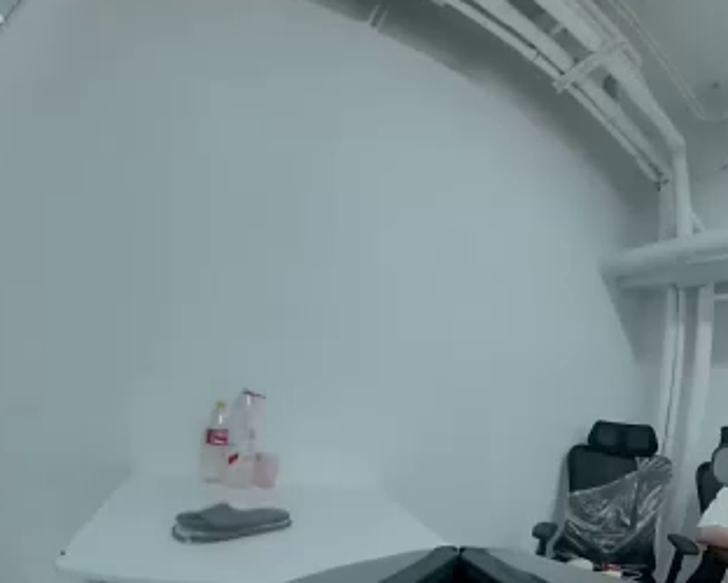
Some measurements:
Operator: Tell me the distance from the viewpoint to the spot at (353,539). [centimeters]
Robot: 69.3
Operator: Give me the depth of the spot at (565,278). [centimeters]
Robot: 169.2
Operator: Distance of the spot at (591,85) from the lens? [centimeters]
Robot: 154.1
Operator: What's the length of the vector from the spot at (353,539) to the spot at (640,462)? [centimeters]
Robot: 148.2
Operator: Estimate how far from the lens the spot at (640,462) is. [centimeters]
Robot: 121.5
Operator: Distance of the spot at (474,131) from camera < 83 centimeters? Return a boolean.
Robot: false
